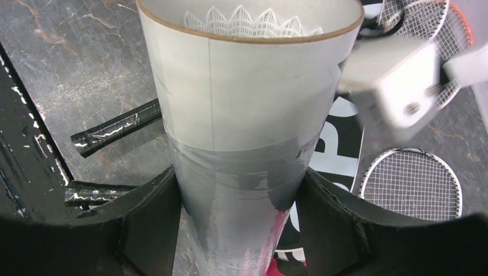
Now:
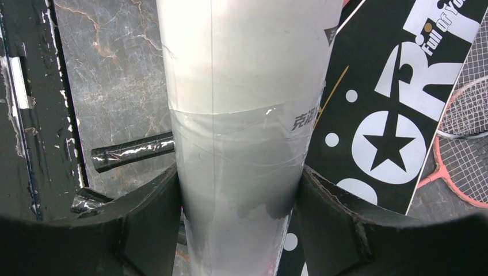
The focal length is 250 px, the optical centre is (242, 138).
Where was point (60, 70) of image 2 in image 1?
[5, 66]
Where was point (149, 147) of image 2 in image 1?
[129, 123]
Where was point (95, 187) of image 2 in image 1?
[81, 177]
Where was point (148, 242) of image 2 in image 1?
on the gripper
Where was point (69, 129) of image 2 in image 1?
[35, 125]
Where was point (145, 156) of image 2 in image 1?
[127, 132]
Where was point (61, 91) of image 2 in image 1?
[14, 88]
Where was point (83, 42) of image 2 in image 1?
[23, 31]
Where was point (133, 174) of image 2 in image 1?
[116, 156]
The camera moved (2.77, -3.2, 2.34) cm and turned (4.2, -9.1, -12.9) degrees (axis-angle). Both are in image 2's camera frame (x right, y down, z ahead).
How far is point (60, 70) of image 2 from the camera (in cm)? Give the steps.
Match in image 1: (5, 66)
Lens distortion: small
Without the rotation = (5, 66) rotated by (-4.2, 9.1, 12.9) degrees = (91, 53)
Parallax in x = 91 − 60 = 31 px
Pixels from centre = 91 − 242 = -151 px
Depth = (focal length × move right − pixels from centre × move ahead) ÷ parallax = (250 × 2.77 − (-151) × 2.34) ÷ 31 = (692.5 − (-353.34)) ÷ 31 = 1045.84 ÷ 31 = 33.7 cm
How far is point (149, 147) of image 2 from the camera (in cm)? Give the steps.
Match in image 1: (129, 123)
Lens distortion: small
Without the rotation = (129, 123) rotated by (-4.2, 9.1, 12.9) degrees = (178, 122)
Parallax in x = 178 − 149 = 29 px
Pixels from centre = 178 − 242 = -64 px
Depth = (focal length × move right − pixels from centre × move ahead) ÷ parallax = (250 × 2.77 − (-64) × 2.34) ÷ 29 = (692.5 − (-149.76)) ÷ 29 = 842.26 ÷ 29 = 29.0 cm
